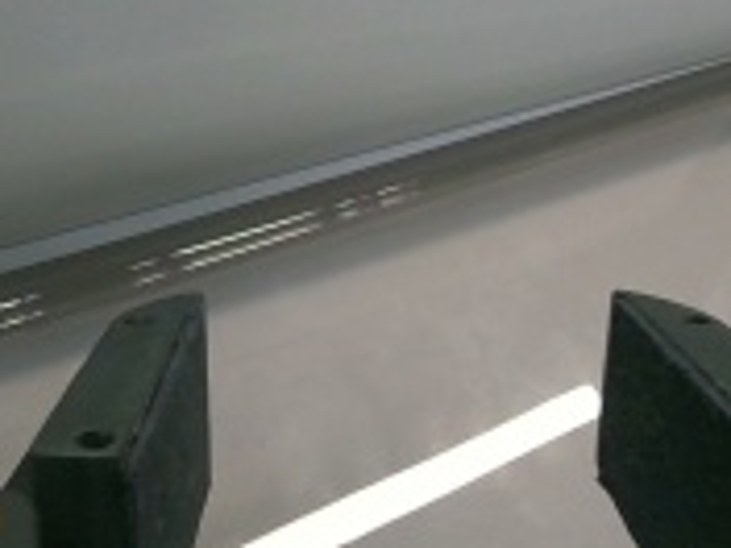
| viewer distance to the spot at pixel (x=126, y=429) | 7.3 centimetres. |
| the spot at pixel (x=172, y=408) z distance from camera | 8.4 centimetres. |
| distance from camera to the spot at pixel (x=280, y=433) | 14.4 centimetres. |
